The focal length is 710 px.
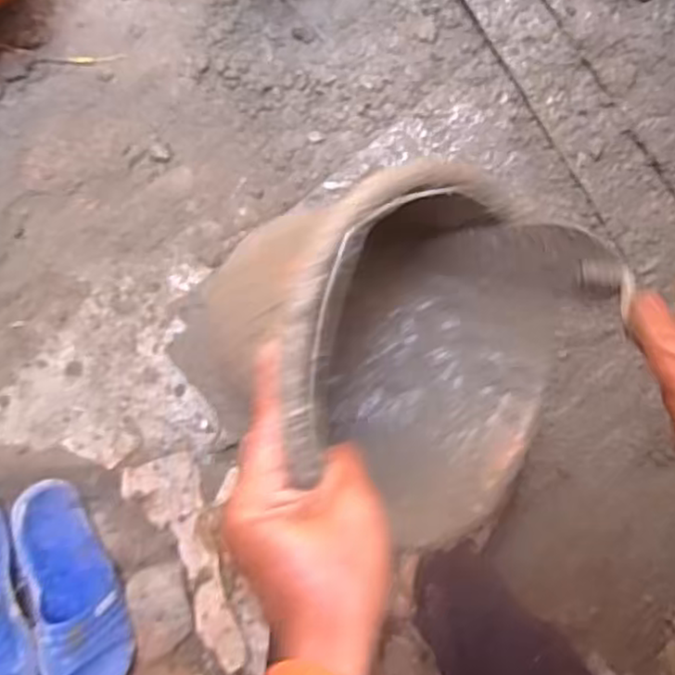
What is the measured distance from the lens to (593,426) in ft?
3.41

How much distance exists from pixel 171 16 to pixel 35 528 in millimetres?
705

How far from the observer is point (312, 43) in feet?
3.19

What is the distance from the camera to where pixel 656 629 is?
1.05 m

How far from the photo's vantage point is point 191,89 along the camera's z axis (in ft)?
3.24

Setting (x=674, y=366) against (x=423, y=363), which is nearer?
(x=674, y=366)

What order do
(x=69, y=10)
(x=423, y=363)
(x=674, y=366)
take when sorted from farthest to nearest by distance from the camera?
(x=69, y=10) → (x=423, y=363) → (x=674, y=366)

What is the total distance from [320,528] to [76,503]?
799mm

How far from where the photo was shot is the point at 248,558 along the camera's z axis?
14.74 inches

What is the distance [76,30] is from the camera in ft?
3.27

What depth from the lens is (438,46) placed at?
3.094 ft

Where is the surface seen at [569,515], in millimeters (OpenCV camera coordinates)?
(343, 246, 1059)

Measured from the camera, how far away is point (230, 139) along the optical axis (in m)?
1.00

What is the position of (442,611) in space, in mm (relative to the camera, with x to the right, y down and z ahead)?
(132, 307, 899)

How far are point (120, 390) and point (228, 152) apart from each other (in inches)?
14.24

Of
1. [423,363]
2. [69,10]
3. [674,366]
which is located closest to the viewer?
[674,366]

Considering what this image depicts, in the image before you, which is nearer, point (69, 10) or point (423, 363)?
point (423, 363)

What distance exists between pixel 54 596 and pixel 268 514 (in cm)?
81.2

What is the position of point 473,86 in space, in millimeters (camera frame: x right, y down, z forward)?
(193, -357, 943)

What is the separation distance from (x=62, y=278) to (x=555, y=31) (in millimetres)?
767

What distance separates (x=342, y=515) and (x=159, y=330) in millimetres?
722

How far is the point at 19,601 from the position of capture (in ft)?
3.57
